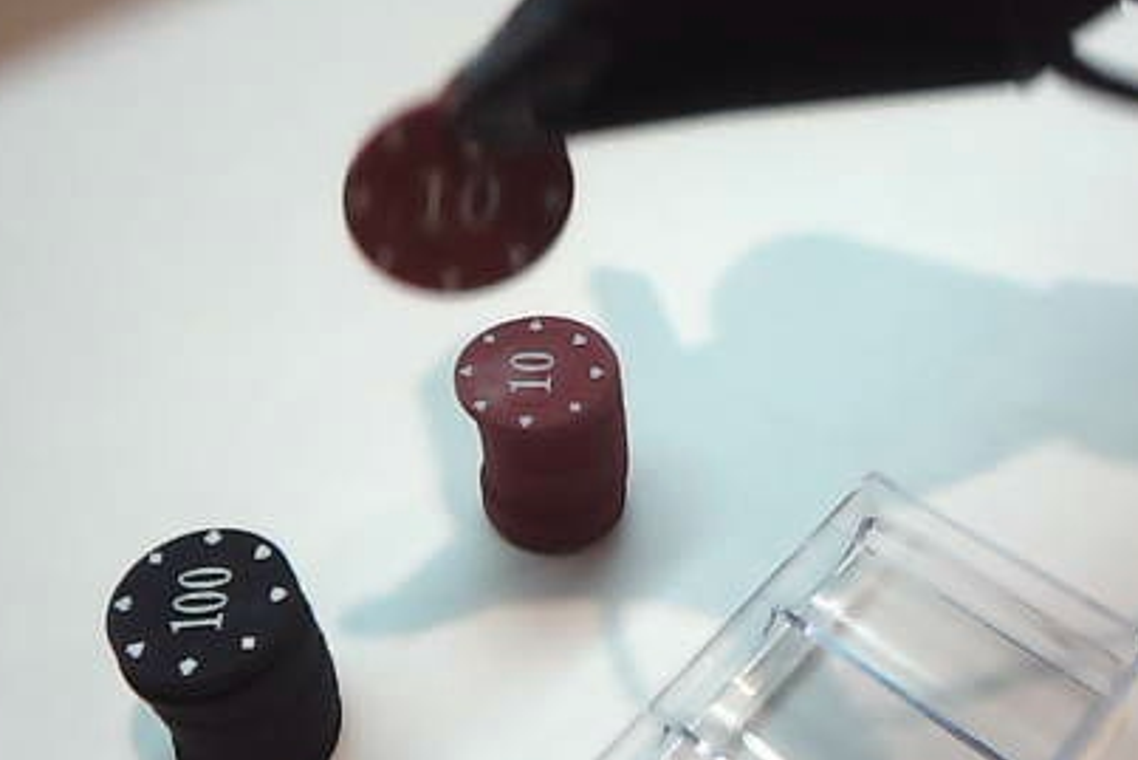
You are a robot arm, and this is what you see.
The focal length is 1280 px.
I want to know how far the dark-red chip @ (447,210) is from the camera. A rough figure will do. Write numbers in words. -> Twenty-one centimetres.
teleop here, will the dark-red chip @ (447,210) fit between the pads at 6 centimetres open? -> Yes.
The dark-red chip @ (447,210) — real length? A rough figure will do. Write numbers in words. -> Four centimetres.
